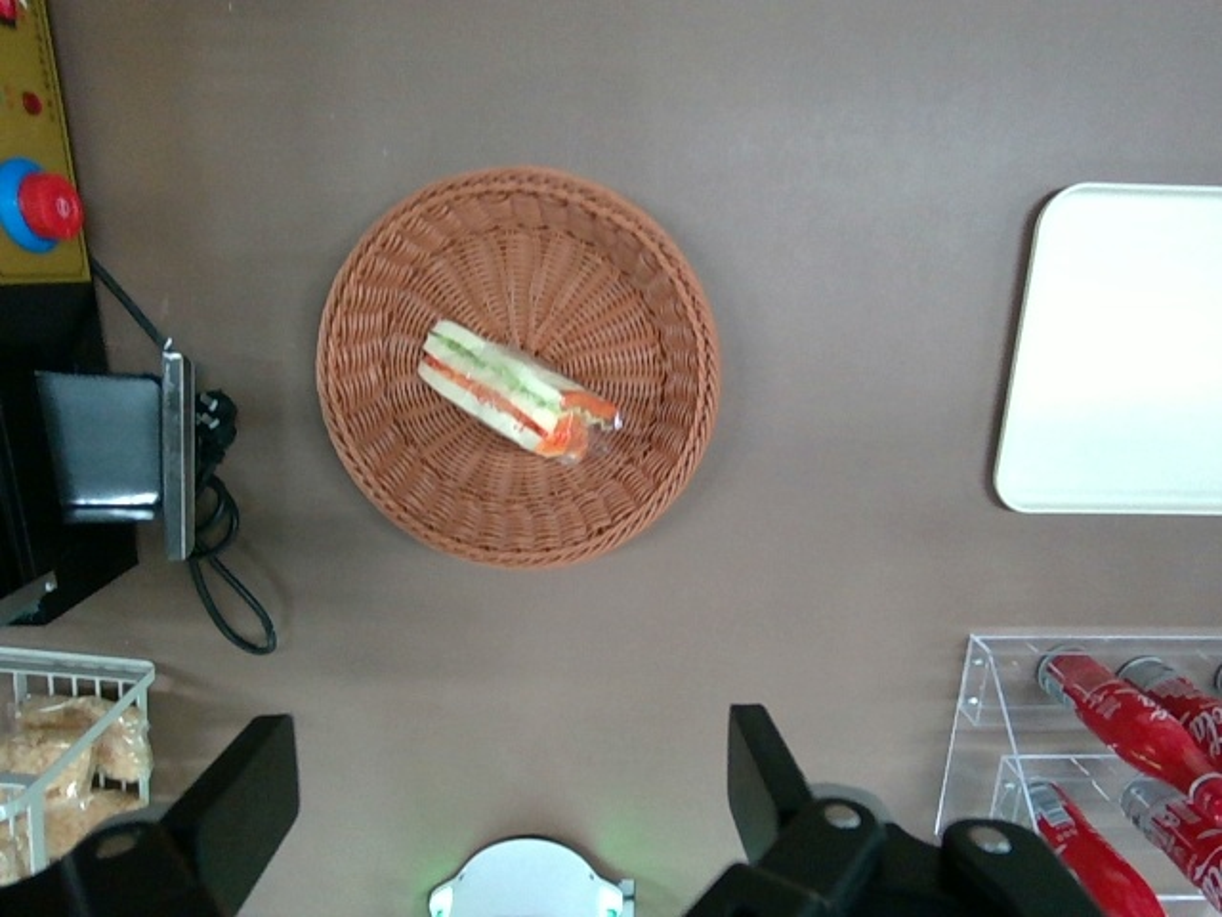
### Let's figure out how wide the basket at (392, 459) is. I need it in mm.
298

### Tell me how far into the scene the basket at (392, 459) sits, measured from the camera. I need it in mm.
581

